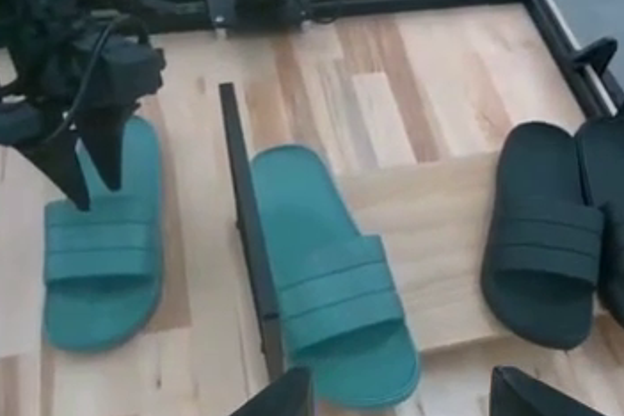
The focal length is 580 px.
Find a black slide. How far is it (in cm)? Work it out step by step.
Position in the image: (546, 230)
Edge pixels: (490, 227), (601, 243)
Size in pixels = √((601 − 490)² + (243 − 227)²) = 112 px
True size ≈ 9.4 cm
Depth = focal length × true size / size in pixels = 580 × 9.4 / 112 = 48.7 cm
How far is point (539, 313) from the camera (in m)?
0.50
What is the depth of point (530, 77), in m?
0.73
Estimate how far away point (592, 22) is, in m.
2.13
